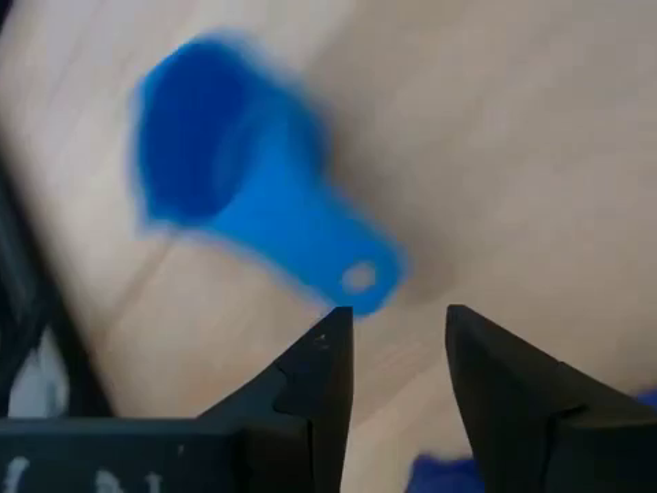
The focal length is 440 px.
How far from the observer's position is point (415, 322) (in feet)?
0.569

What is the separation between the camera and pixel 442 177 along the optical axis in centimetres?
17.1

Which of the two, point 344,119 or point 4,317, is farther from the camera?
point 4,317

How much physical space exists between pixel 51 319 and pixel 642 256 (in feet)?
1.033

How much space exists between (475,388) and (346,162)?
0.432 ft

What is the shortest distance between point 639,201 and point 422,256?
76mm

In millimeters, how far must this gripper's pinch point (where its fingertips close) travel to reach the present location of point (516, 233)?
73

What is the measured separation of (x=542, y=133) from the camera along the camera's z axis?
152 millimetres

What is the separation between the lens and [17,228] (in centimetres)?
32.3

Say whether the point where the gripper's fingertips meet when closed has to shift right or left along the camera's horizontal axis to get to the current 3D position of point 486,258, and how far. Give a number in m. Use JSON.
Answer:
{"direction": "right", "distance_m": 0.041}

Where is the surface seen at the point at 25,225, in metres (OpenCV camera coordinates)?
(-0.217, -0.015, 0.329)

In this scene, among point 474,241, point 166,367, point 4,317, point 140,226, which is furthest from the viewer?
point 4,317

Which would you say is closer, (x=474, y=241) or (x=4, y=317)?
(x=474, y=241)

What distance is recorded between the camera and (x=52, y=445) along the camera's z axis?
1.46 inches

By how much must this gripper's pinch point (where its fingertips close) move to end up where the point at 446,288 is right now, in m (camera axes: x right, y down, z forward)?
(0.028, -0.004, 0.059)

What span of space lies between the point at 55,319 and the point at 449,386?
0.817 ft

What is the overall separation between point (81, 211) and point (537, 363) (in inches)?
12.22

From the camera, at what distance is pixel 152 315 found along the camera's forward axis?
0.259 metres

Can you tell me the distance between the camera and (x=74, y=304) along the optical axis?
30.1 cm

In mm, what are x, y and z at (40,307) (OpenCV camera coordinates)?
(-181, 38, 289)

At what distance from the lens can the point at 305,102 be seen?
0.210 metres

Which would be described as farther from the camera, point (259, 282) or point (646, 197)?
point (259, 282)

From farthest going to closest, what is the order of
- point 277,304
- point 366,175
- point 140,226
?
1. point 140,226
2. point 277,304
3. point 366,175

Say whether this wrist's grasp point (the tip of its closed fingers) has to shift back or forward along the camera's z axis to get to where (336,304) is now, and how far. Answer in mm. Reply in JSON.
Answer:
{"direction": "forward", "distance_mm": 43}

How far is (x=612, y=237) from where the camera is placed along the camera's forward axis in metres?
0.138

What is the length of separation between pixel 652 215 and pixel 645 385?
0.053 m

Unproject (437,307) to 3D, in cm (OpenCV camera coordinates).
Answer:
(4.2, 2.3, 16.9)
